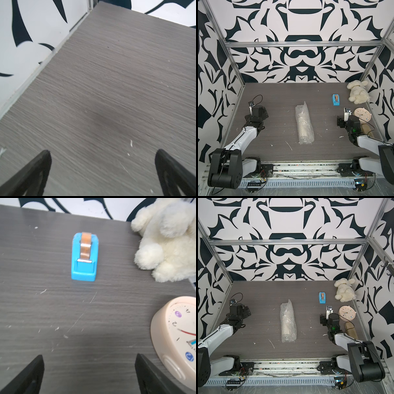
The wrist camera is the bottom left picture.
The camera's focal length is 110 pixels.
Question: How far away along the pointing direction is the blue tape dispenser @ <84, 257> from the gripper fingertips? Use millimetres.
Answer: I'd say 164 mm.

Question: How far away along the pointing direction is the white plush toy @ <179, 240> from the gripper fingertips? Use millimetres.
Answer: I'd say 163 mm.

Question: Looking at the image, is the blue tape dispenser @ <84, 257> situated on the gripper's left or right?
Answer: From what I can see, left.

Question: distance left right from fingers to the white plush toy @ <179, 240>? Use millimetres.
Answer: Just about 158 mm to the right.

